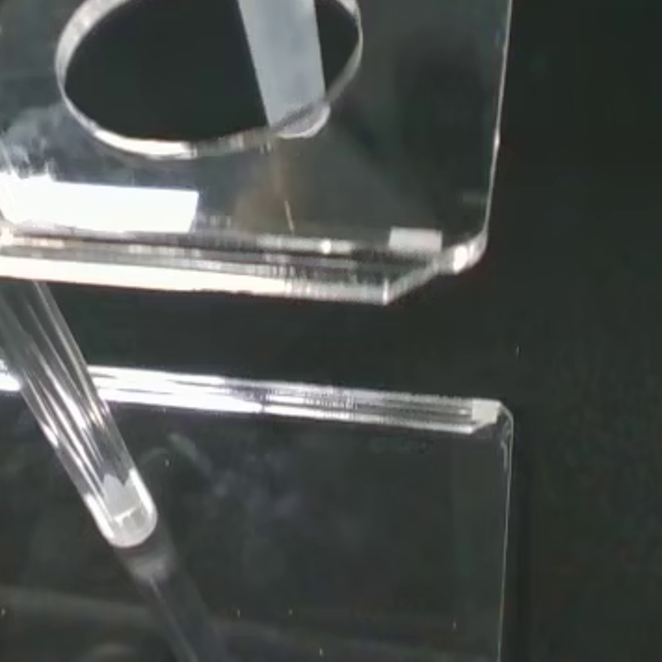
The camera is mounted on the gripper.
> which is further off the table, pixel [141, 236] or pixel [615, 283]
pixel [141, 236]
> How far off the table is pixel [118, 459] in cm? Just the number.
3.7
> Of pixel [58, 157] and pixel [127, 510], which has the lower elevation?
pixel [127, 510]
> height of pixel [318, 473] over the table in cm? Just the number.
0.0
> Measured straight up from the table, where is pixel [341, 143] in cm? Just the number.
18.0
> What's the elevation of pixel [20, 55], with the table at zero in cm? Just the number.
18.0
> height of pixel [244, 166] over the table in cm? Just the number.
18.0
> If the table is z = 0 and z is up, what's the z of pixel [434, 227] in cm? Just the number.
18.0
